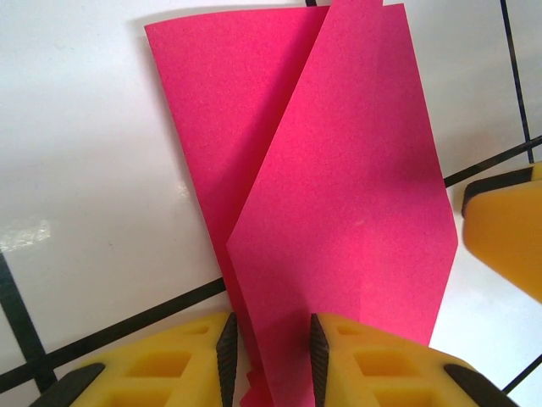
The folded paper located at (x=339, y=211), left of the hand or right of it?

I'm going with right.

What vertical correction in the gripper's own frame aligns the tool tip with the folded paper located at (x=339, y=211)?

Go 2.4 centimetres up.

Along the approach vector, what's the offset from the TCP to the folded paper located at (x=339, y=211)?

Around 2.4 centimetres to go.

